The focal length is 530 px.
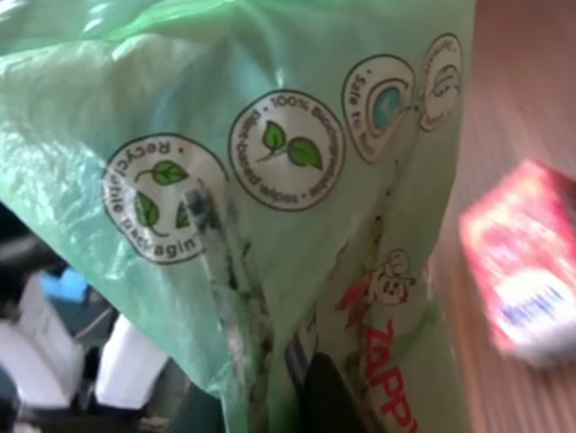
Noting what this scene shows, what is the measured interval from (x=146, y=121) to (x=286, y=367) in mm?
41

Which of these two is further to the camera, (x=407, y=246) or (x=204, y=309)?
(x=407, y=246)

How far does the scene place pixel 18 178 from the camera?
0.245 ft

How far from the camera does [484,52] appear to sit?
0.34 m

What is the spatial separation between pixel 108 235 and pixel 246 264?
0.02 metres

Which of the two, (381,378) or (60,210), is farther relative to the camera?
(381,378)

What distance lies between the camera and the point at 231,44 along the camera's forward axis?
7.4 centimetres

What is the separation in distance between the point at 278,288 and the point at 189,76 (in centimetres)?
3.3

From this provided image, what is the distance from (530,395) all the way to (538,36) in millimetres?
194

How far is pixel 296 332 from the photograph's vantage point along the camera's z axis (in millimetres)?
80

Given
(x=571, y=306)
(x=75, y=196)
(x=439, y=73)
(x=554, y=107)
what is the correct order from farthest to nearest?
(x=554, y=107) > (x=571, y=306) > (x=439, y=73) > (x=75, y=196)

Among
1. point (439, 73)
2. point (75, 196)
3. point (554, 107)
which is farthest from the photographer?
point (554, 107)

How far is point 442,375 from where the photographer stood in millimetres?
130

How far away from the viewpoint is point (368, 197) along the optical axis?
3.38 inches

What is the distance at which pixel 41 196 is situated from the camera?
0.243ft

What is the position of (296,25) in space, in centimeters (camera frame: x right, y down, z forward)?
(0.1, -2.9, 7.8)

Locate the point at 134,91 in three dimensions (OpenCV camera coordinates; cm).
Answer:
(-2.1, -1.7, 7.0)

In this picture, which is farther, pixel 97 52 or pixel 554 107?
pixel 554 107

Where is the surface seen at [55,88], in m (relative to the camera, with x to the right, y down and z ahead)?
(-0.033, -0.018, 0.072)

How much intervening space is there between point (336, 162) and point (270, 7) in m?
0.03

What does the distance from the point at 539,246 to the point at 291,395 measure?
0.18 metres

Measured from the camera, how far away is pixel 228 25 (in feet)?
0.24

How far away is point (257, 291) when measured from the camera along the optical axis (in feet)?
0.25
